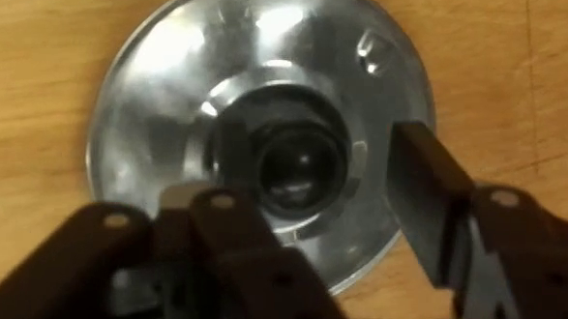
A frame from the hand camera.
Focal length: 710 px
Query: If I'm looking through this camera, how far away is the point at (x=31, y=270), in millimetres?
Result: About 103mm.
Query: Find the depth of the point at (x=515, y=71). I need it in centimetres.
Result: About 21.9cm.
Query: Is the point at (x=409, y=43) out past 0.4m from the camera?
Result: No.
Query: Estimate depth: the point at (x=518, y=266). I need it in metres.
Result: About 0.106m.
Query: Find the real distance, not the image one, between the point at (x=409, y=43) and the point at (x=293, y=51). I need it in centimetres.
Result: About 3.4cm.
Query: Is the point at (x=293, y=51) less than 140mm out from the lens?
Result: No.
